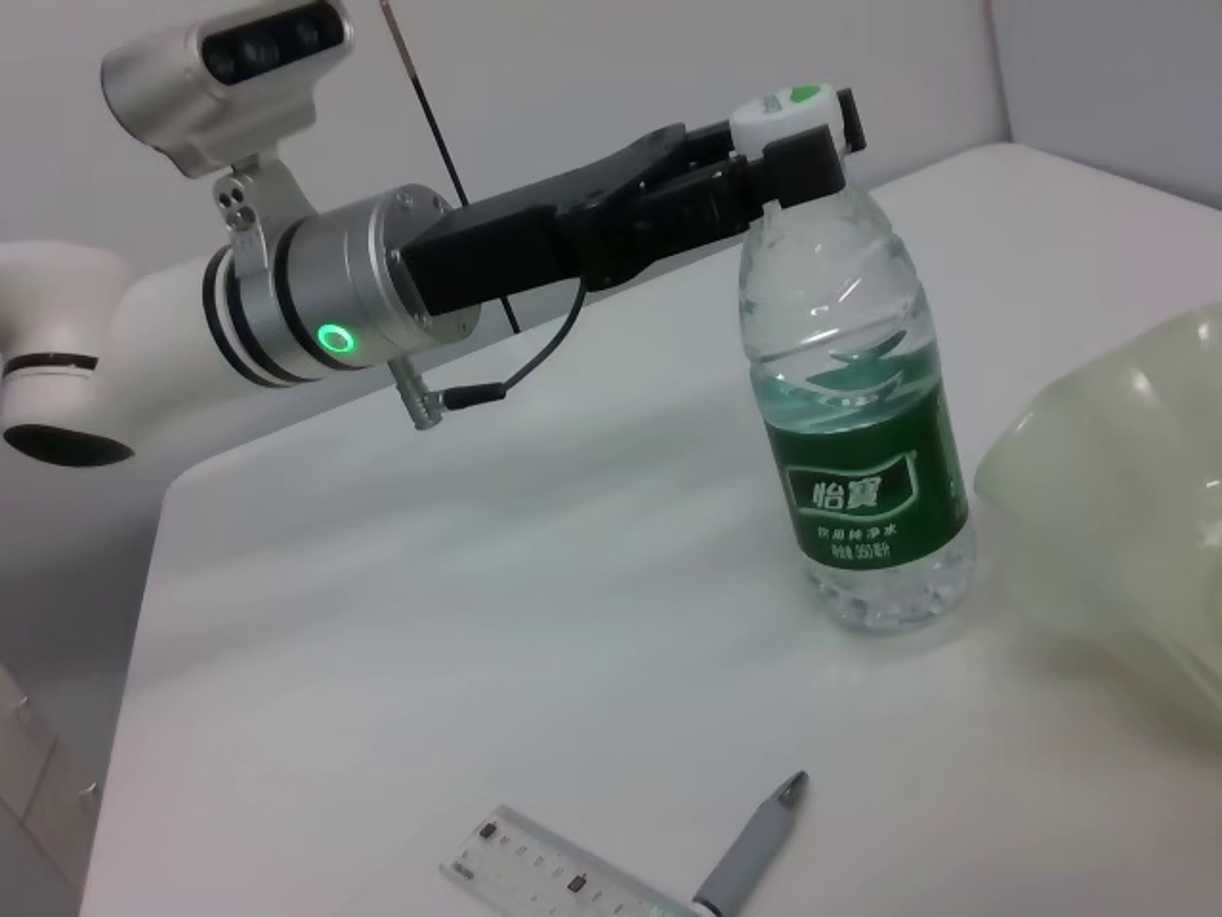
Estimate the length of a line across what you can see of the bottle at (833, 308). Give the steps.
Physical size ≈ 18.3 cm
Endpoints: (790, 90), (897, 629)
Size in pixels = √((897 − 790)² + (629 − 90)²) = 550 px
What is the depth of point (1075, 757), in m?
0.34
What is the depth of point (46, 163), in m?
0.66
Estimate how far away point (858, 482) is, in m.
0.36
